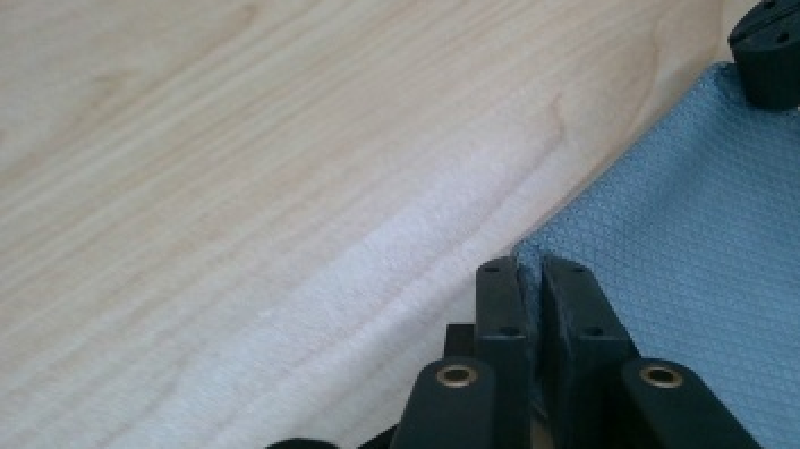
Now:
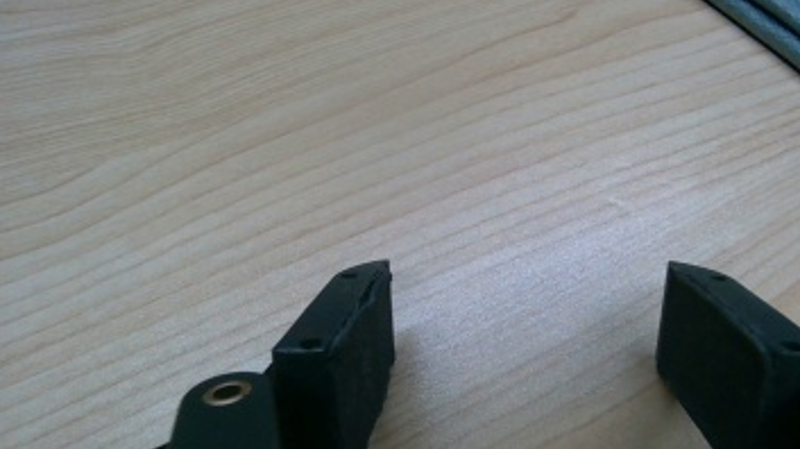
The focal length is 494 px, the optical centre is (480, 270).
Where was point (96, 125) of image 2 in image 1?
out of view
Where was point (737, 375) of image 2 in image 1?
on the gripper
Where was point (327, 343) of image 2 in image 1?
on the gripper
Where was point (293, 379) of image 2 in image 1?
on the gripper
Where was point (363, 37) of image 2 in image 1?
out of view
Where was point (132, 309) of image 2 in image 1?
out of view
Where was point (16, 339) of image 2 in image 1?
out of view
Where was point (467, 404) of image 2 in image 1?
out of view
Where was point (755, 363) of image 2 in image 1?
on the gripper
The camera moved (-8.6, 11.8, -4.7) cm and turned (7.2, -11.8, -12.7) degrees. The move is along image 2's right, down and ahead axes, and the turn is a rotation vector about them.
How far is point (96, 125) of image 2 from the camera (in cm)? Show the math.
Same point in image 1: out of view, so can't triangulate
Depth by eye ≈ 14.3 cm
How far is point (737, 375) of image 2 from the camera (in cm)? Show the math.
Same point in image 1: it moves with the camera, so can't triangulate
Depth by eye ≈ 7.1 cm
